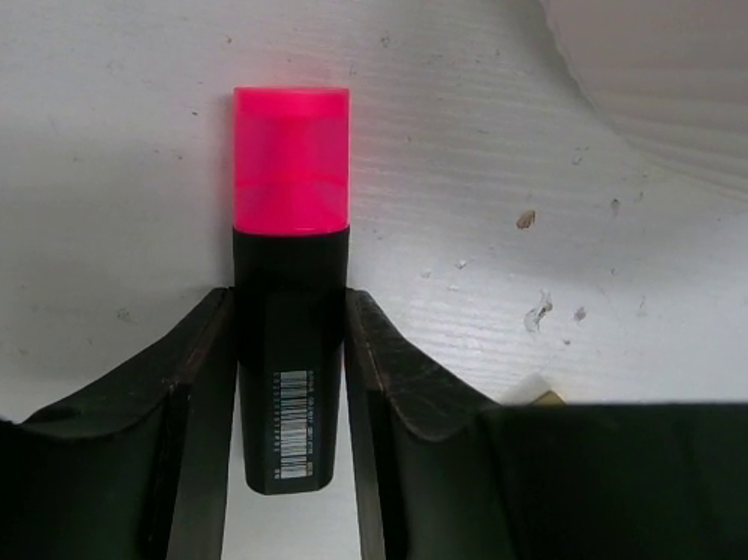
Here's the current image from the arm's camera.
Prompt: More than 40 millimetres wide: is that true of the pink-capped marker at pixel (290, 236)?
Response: nope

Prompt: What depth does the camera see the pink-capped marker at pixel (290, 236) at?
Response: 130 millimetres

